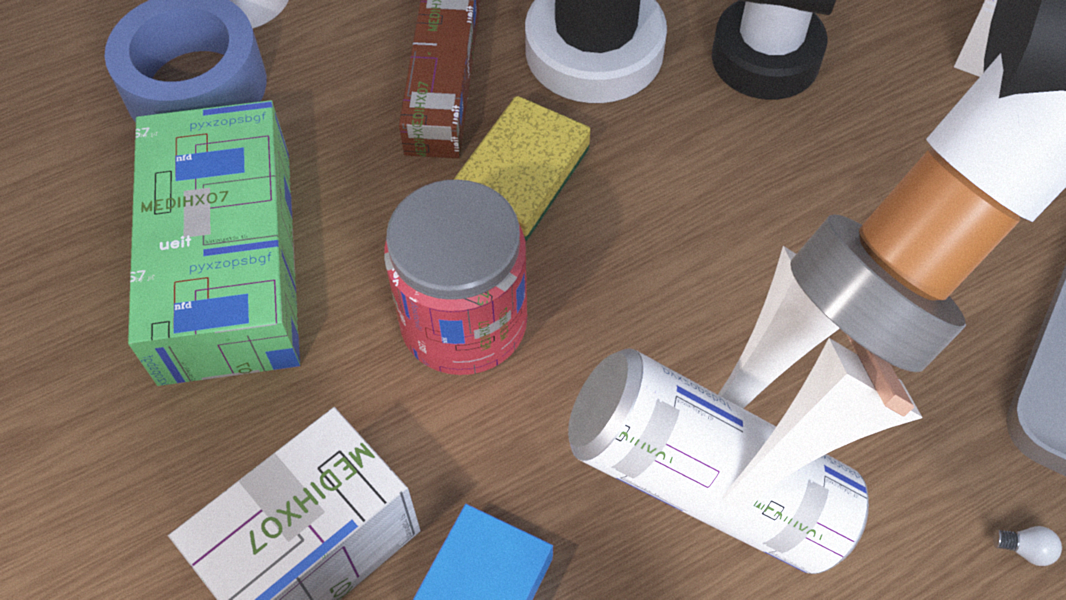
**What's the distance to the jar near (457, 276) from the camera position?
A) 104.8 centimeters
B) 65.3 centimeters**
B

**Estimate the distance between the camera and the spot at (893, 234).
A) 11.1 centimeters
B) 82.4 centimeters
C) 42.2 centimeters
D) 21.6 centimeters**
C

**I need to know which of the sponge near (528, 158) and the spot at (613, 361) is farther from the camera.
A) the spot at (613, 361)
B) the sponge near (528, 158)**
B

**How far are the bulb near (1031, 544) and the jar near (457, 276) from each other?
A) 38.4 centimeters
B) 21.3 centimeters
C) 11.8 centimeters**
A

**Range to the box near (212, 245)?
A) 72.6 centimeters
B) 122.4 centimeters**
A

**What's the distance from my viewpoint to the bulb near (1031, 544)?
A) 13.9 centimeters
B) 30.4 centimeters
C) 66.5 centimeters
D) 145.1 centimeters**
C

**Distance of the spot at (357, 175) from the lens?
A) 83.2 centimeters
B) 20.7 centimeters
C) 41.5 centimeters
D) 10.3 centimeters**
A

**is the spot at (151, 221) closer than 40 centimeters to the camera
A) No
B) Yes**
A

